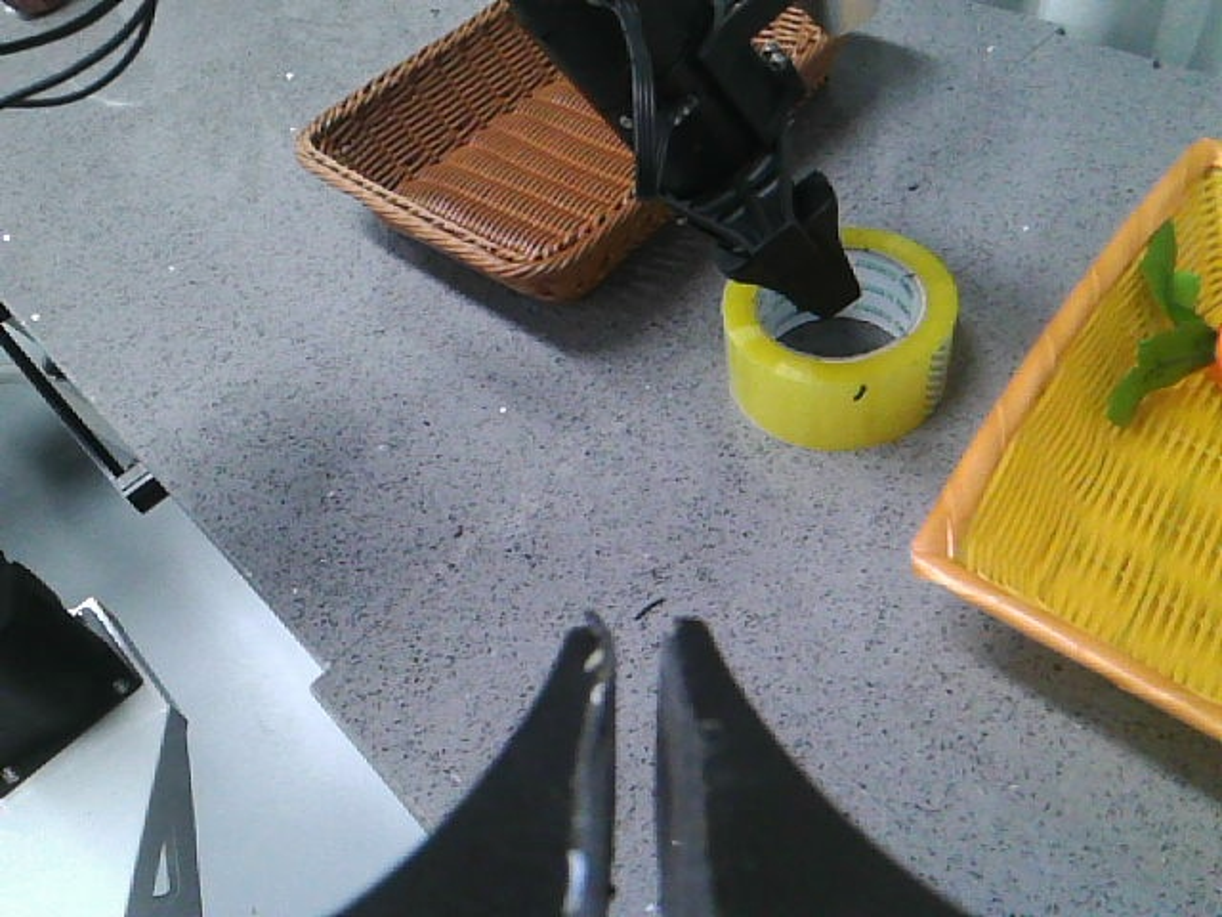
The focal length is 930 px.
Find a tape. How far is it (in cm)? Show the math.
Pixel: (860, 396)
Edge pixels: (726, 338), (951, 338)
Size in the image = 951 − 726 = 225 px
True size ≈ 10.3 cm
Depth = focal length × true size / size in the image = 930 × 10.3 / 225 = 42.6 cm
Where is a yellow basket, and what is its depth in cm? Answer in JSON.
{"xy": [1075, 524], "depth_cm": 39.5}
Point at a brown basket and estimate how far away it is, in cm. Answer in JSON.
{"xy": [472, 148], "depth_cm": 66.7}
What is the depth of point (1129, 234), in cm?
42.1
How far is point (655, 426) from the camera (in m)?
0.487
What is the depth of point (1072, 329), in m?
0.392
